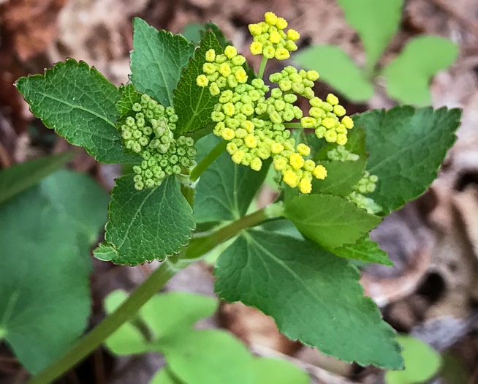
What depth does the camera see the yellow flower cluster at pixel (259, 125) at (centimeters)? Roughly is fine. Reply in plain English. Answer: Roughly 17 centimetres from the viewpoint.
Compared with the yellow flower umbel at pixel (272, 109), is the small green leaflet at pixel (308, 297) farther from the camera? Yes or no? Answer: Yes.
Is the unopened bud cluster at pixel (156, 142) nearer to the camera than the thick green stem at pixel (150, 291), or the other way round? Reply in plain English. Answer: The nearer one is the unopened bud cluster.
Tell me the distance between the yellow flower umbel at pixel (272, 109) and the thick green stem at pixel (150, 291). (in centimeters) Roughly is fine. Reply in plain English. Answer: Looks like 6 centimetres.
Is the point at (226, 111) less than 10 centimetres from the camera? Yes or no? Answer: No.
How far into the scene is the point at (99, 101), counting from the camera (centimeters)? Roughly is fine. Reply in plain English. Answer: It's about 18 centimetres away.
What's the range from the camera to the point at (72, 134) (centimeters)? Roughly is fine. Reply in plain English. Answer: The camera is 17 centimetres from the point at (72, 134).
